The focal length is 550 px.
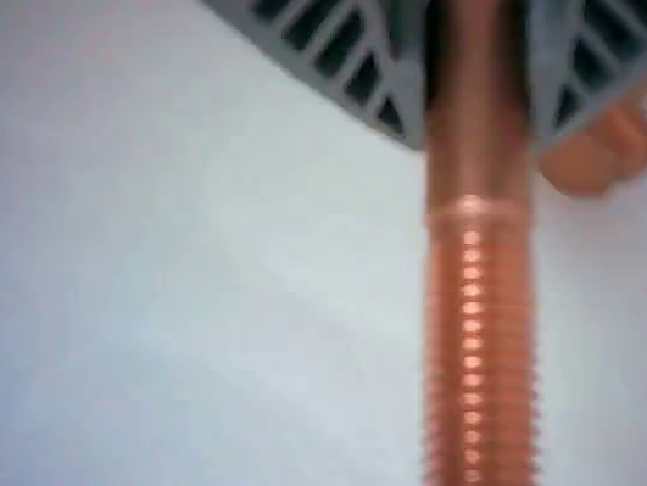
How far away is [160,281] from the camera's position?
19.6 cm

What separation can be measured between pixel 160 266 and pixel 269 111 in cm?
6.7

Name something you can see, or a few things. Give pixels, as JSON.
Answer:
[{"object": "copper bolt", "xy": [477, 363]}]

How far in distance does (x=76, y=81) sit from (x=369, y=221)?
0.10m

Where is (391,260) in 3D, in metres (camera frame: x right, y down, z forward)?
(0.023, 0.006, 0.185)

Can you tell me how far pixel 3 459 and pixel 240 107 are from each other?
187 mm

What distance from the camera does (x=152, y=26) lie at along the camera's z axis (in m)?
0.16

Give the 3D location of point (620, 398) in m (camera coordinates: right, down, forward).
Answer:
(0.104, 0.055, 0.196)

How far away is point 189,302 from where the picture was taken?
0.20 metres

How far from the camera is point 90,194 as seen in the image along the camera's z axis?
0.18 metres

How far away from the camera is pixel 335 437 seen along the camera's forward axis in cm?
21.5

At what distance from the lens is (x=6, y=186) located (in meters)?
0.19

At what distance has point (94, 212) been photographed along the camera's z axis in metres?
0.19

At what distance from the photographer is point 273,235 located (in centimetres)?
18.5

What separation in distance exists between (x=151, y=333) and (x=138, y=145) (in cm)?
7.0
